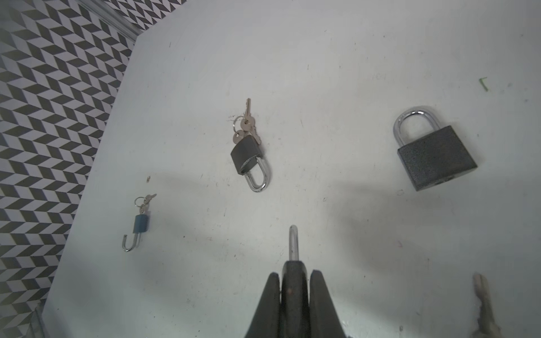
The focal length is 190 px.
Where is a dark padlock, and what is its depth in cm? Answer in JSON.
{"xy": [436, 159], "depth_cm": 11.5}
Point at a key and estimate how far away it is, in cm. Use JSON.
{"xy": [489, 323], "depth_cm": 9.5}
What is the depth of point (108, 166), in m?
0.425
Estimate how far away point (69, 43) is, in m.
0.496
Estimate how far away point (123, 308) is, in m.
0.260
